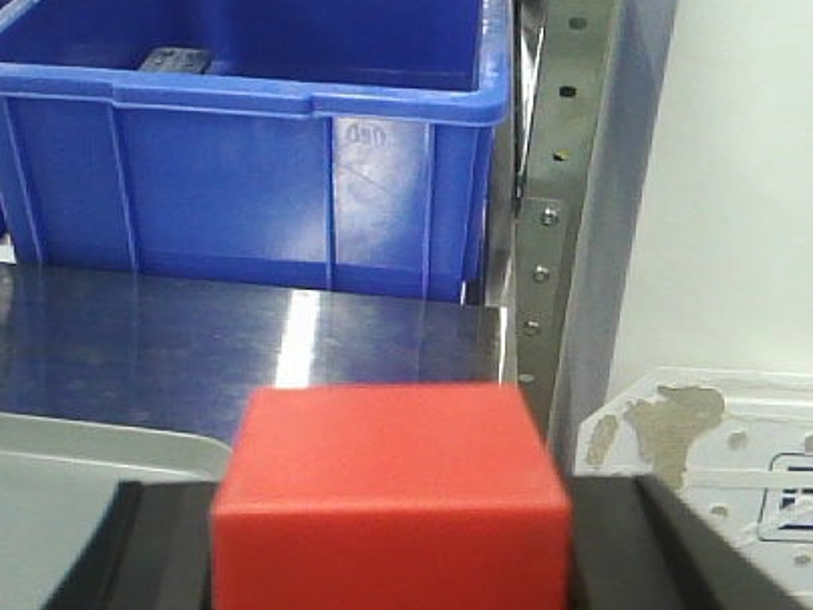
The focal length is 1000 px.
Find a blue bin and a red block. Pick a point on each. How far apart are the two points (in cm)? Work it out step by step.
Blue bin: at (320, 160), depth ≈ 61.3 cm
Red block: at (393, 520), depth ≈ 8.9 cm
Gap across the image ≈ 10.3 cm
Depth gap = 61.3 − 8.9 = 52.4 cm
Straight-line distance = √(gap across the image² + depth gap²) = √(10.3² + 52.4²) = 53.4 cm
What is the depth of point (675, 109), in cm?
80.4
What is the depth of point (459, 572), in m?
0.091
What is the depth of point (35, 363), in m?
0.556
